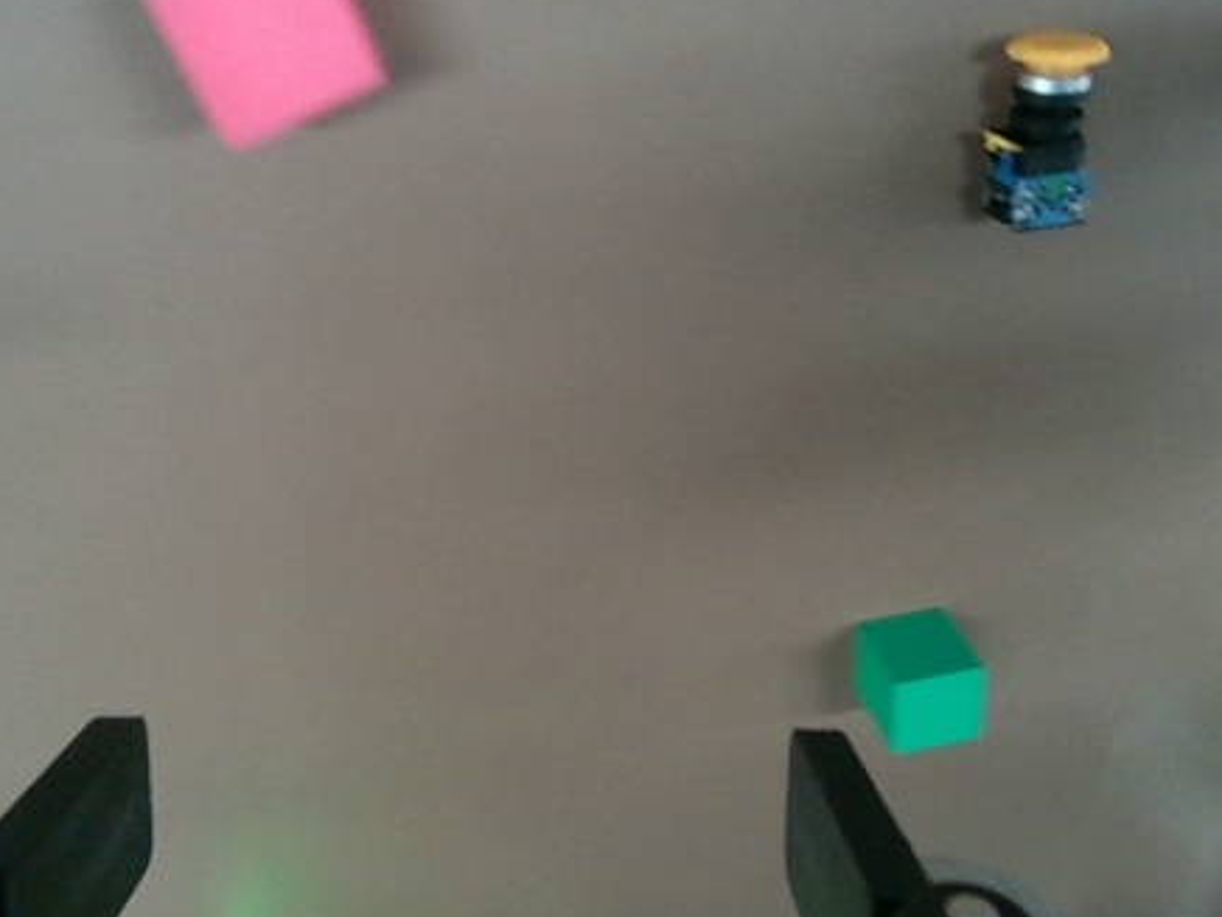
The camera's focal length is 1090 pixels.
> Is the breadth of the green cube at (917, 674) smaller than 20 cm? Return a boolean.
true
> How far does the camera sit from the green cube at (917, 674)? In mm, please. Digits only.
553
